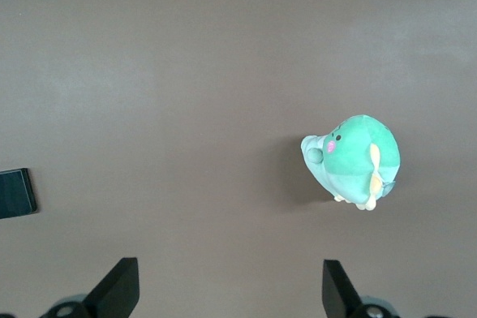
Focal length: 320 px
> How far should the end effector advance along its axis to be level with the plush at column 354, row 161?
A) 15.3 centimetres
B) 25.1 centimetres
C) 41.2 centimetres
B)
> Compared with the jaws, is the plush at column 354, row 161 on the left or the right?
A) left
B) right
B)
